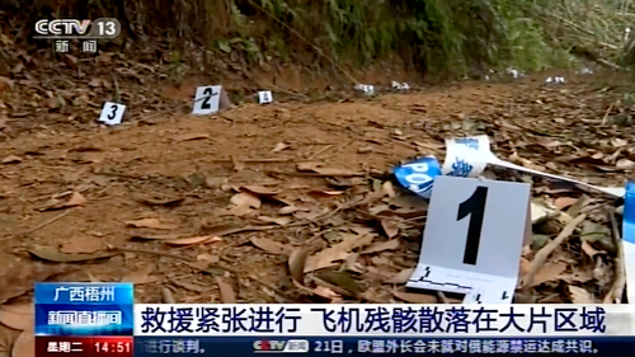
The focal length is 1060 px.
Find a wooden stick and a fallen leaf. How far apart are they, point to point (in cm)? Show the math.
Wooden stick: pixel (617, 264), depth ≈ 152.4 cm
Fallen leaf: pixel (67, 257), depth ≈ 151.0 cm
Gap across the image ≈ 79.1 cm
Depth gap = 152.4 − 151.0 = 1.4 cm
Straight-line distance = √(gap across the image² + depth gap²) = √(79.1² + 1.4²) = 79.1 cm
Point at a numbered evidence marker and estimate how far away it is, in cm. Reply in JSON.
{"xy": [474, 239], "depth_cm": 147.5}
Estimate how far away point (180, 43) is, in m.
2.181
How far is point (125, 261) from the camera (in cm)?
151.5
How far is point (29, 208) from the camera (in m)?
1.637
